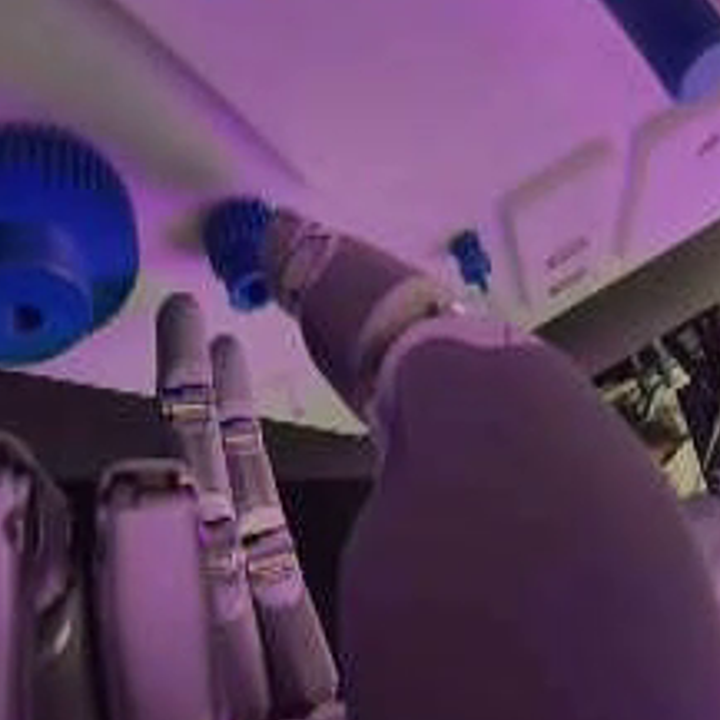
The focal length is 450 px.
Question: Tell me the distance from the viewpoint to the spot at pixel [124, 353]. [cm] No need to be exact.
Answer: 16 cm

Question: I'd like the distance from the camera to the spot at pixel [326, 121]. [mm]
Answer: 117 mm

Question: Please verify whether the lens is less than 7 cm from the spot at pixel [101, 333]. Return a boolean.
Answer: false

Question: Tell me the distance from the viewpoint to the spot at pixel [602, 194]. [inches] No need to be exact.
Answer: 8 in

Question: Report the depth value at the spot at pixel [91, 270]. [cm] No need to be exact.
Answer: 10 cm

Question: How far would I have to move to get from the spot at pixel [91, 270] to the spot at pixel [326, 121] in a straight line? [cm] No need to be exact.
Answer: 7 cm

